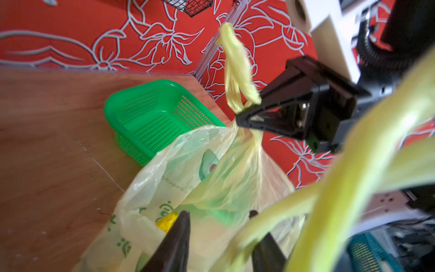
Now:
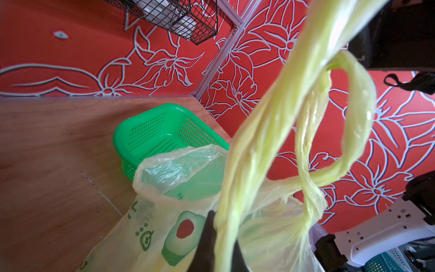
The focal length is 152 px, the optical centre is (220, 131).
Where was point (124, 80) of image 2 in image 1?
[119, 54]
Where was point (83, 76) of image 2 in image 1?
[77, 47]
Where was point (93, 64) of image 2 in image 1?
[86, 34]
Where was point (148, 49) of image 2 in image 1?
[143, 22]
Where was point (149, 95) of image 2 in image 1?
[147, 72]
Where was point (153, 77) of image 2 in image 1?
[149, 52]
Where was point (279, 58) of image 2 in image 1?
[281, 36]
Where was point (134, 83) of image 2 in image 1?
[130, 58]
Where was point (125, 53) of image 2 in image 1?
[119, 25]
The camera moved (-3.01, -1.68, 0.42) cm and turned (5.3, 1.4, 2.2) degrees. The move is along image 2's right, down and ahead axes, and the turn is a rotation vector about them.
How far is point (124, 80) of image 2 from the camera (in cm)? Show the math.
In image 1: (119, 54)
Lens distortion: small, but non-square pixels can throw off triangulation
Depth by eye ≈ 48.0 cm
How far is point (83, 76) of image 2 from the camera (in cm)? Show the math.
In image 1: (77, 47)
Lens distortion: small, but non-square pixels can throw off triangulation
Depth by eye ≈ 38.9 cm
